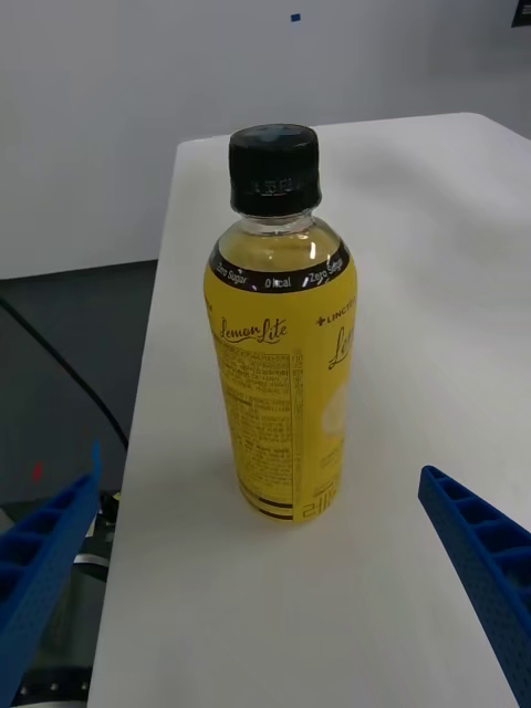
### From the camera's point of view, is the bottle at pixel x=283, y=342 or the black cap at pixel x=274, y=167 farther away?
bottle

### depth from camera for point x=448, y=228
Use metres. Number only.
0.514

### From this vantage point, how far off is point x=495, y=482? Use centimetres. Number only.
26.6

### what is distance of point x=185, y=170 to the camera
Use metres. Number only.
0.699

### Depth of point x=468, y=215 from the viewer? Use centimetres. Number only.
53.5

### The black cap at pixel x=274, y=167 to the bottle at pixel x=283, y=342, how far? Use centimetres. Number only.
5.9

